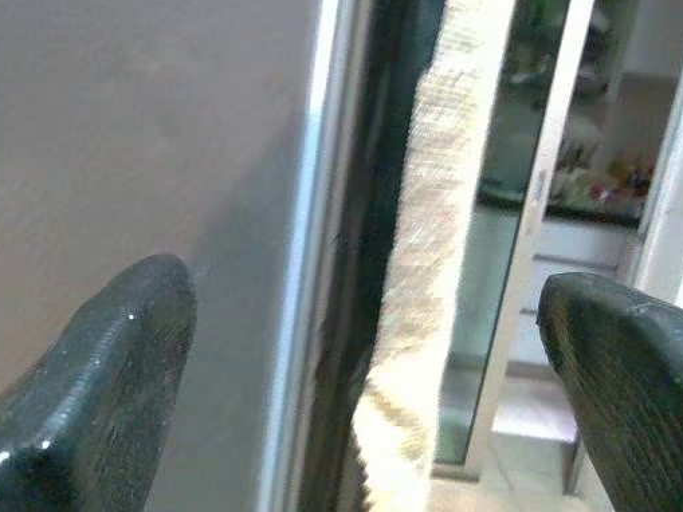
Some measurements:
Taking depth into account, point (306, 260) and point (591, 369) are 0.07 metres apart.
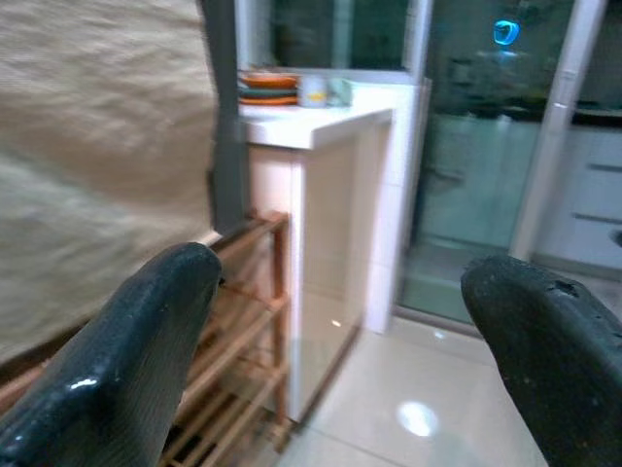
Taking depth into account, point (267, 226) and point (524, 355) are 0.66 metres apart.
